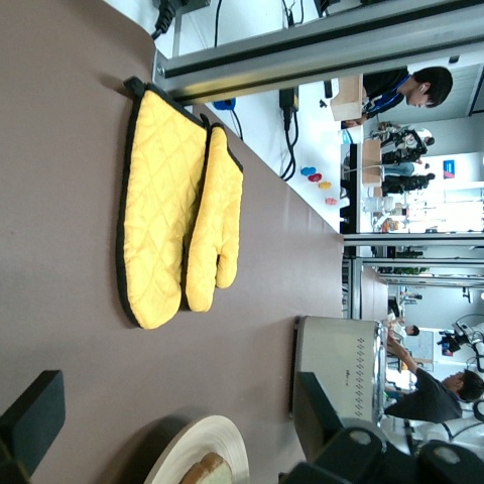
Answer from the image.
Along the approach direction, how far must the gripper still advance to reach the bread at pixel (213, 469)? Answer: 255 millimeters.
Which way must you shift to be aligned with the bread at pixel (213, 469): left or right? Answer: Right.
Up or down in the image to point at the bread at pixel (213, 469)? Answer: Down.
